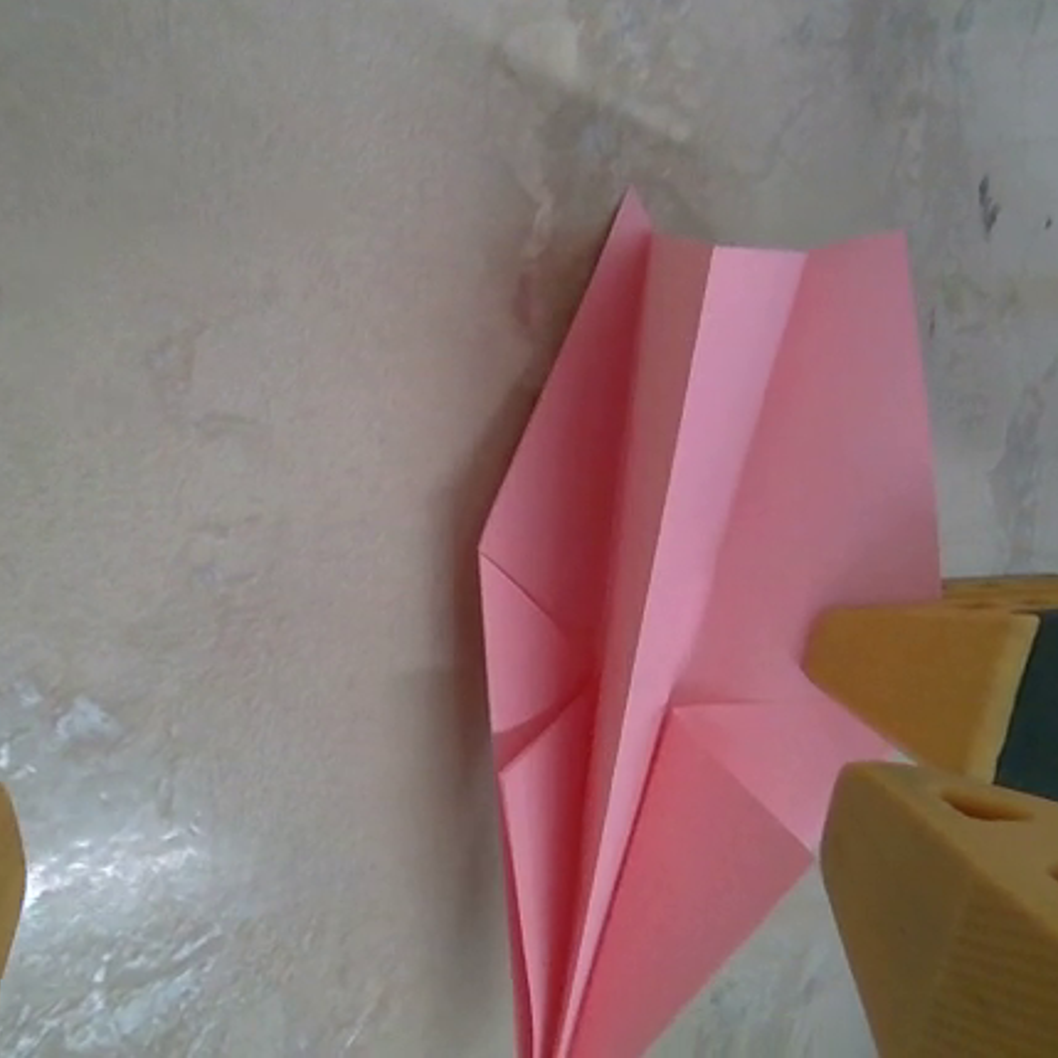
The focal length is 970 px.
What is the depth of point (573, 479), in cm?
20.6
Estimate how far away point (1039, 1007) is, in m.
0.06
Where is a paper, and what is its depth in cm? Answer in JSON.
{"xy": [718, 479], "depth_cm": 19.8}
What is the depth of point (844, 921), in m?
0.09
